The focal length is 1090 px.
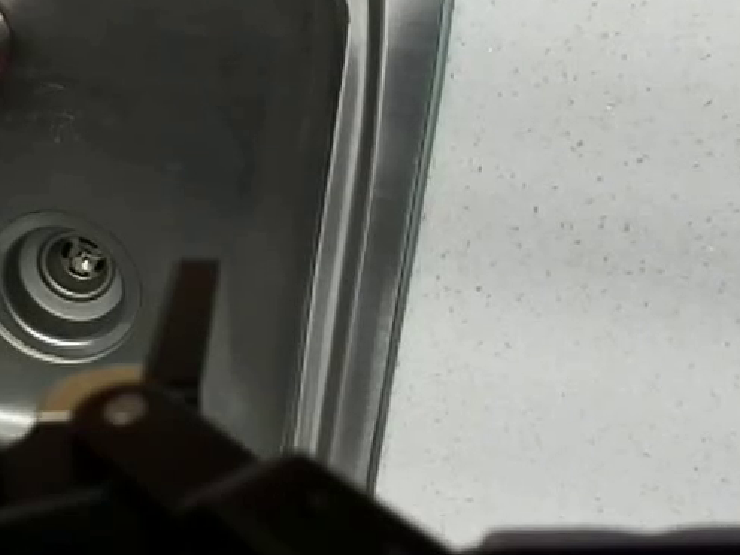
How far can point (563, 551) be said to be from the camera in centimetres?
9.7

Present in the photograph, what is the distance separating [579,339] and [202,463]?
51.0 centimetres

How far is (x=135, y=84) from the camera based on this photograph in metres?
0.679

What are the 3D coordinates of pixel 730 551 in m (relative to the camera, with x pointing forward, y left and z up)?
(0.097, -0.030, -0.023)

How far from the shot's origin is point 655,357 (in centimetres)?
60.3

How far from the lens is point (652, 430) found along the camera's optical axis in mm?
623

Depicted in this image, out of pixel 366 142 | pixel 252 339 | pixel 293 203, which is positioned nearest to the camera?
pixel 366 142

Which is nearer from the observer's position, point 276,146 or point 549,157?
point 549,157

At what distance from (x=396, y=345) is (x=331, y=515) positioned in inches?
20.18

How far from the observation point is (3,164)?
710mm

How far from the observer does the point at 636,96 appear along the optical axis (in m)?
0.539

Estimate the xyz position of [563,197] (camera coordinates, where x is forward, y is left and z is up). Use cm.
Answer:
(56.4, -9.9, 4.2)

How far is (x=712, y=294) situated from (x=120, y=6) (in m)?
0.384

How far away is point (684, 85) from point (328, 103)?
183mm

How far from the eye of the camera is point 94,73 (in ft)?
2.221

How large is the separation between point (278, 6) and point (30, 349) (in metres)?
0.310

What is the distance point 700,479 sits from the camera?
63.4 cm

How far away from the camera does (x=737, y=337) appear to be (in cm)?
59.5

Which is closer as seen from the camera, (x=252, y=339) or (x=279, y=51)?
(x=279, y=51)

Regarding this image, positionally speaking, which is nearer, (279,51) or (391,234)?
(391,234)

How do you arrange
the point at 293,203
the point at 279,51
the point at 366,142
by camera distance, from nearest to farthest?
the point at 366,142 < the point at 279,51 < the point at 293,203

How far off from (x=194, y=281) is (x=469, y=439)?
1.630ft

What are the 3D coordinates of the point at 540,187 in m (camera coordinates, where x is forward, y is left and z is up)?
(0.562, -0.087, 0.047)
